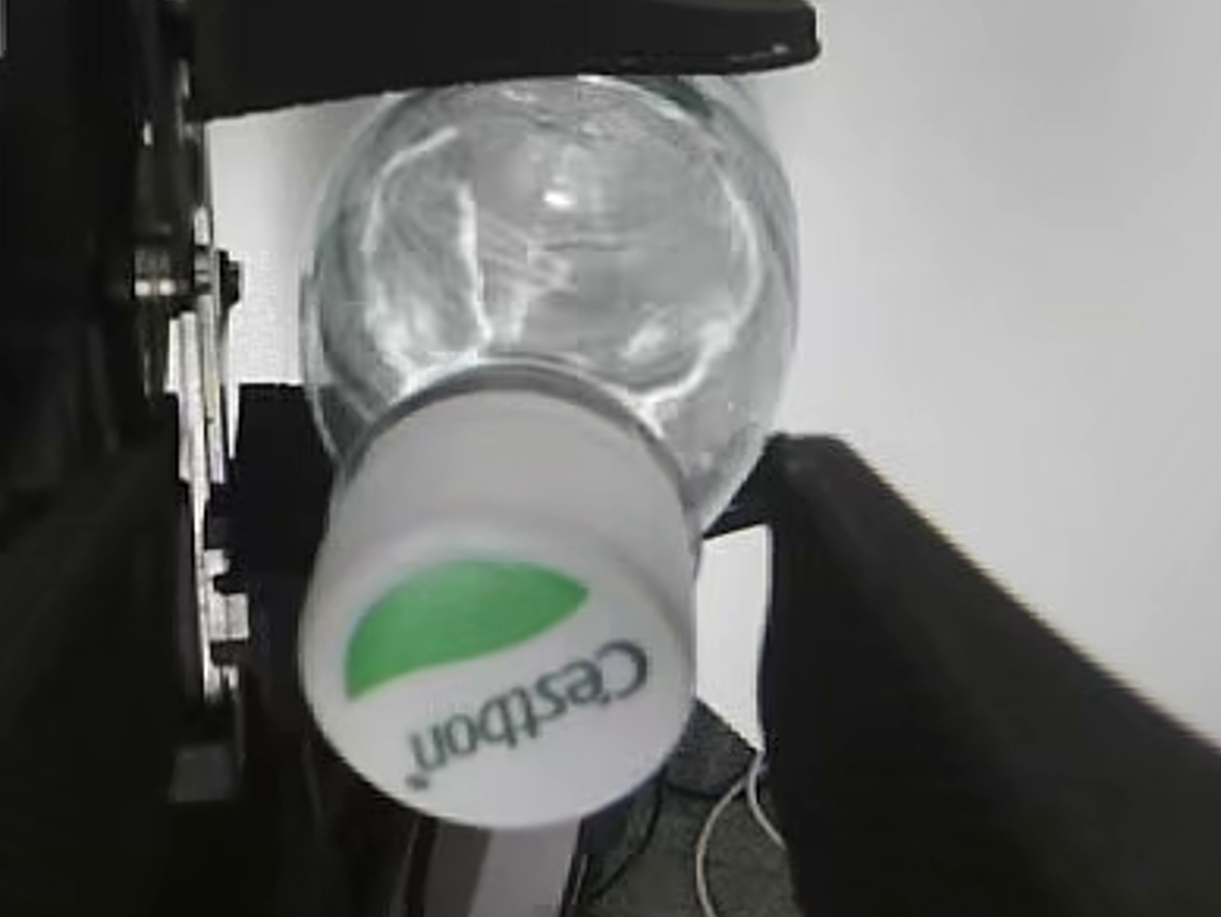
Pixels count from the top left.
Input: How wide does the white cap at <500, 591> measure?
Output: ~1.1 in
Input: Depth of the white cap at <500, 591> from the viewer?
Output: ~4.3 in
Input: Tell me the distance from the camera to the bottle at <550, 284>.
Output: ~6.2 in
